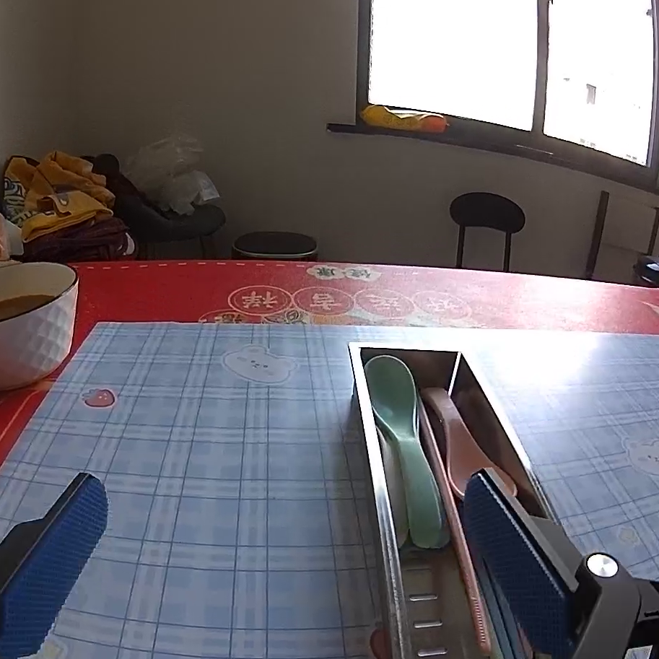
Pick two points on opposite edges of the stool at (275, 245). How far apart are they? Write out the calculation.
Real span ~ 22.5 cm
Opposite edges: (233, 244), (317, 247)
Apparent span = sqrt((317 - 233)**2 + (247 - 244)**2) = 84 px
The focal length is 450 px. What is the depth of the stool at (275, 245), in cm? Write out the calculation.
Distance from the camera = focal length * real span / apparent span = 450 * 22.5 / 84 = 120.5 cm
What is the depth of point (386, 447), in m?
0.26
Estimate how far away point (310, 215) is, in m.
1.27
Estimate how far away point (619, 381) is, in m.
0.36
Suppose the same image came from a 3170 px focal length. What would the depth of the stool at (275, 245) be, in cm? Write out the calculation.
Distance from the camera = focal length * real span / apparent span = 3170 * 22.5 / 84 = 849.1 cm
